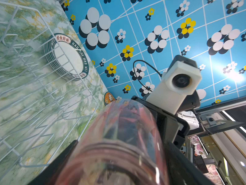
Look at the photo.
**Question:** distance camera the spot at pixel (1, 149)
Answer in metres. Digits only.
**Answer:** 0.227

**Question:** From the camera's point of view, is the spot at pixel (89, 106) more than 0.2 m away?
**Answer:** Yes

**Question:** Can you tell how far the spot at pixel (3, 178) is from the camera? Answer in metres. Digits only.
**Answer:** 0.221

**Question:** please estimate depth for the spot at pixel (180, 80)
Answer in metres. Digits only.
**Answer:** 0.138

